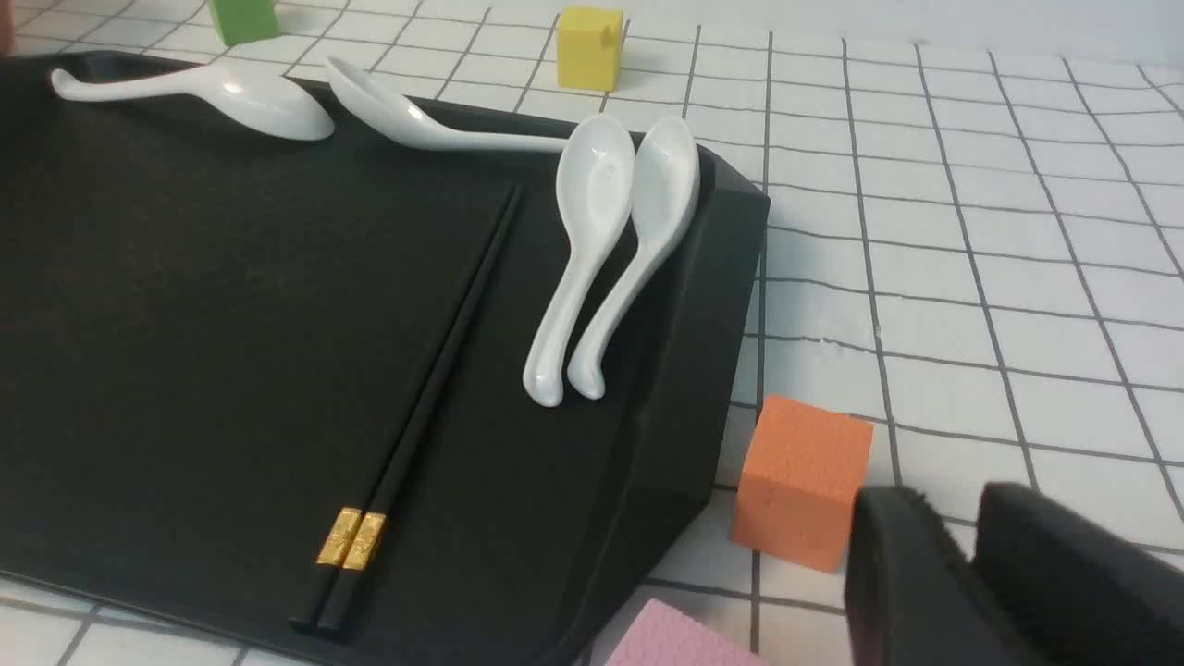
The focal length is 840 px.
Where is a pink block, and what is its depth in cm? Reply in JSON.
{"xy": [668, 639], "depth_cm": 20.9}
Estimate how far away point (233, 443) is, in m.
0.295
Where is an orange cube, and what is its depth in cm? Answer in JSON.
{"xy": [803, 473], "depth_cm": 24.8}
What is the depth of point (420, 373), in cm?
32.2
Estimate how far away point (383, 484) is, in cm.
28.2
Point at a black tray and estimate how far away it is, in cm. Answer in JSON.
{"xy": [552, 496], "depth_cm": 28.2}
